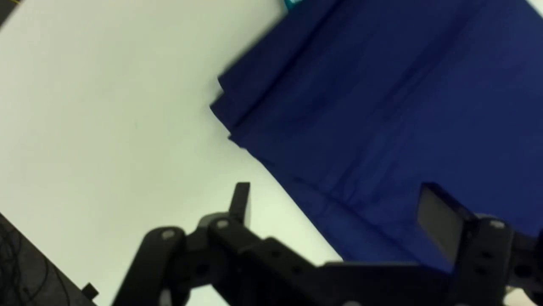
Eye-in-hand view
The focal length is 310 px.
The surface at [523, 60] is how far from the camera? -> 23.3 cm from the camera.
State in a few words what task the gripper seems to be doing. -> Folding or handling a cloth
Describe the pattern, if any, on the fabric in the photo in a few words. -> Plain, with no printed pattern
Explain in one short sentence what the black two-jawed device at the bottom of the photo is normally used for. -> It is used for grasping and moving objects.
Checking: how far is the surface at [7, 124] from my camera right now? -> About 31.8 cm.
